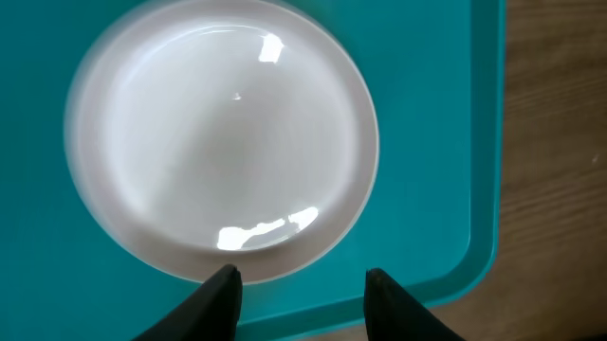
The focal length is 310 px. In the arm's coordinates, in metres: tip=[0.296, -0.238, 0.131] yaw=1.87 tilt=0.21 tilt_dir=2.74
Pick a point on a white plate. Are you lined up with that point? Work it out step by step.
White plate: at (222, 142)
Spot straight below the gripper: (278, 166)
Error right in the image ~ -0.037 m
Error up in the image ~ 0.018 m
Image right, in the arm's axes = (cos(yaw), sin(yaw)) = (cos(1.87), sin(1.87)) = (-0.295, 0.956)
Image up, in the arm's axes = (-sin(yaw), cos(yaw)) = (-0.956, -0.295)
Move = error right * image right + error up * image up = -0.037 * (-0.295, 0.956) + 0.018 * (-0.956, -0.295) = (-0.006, -0.041) m
Target = tip + move = (0.296, -0.238) + (-0.006, -0.041) = (0.290, -0.279) m
Length of the move = sqrt((-0.006)**2 + (-0.041)**2) = 0.041 m
Lined up (within 0.02 m)? 0.041 >= 0.02, so no
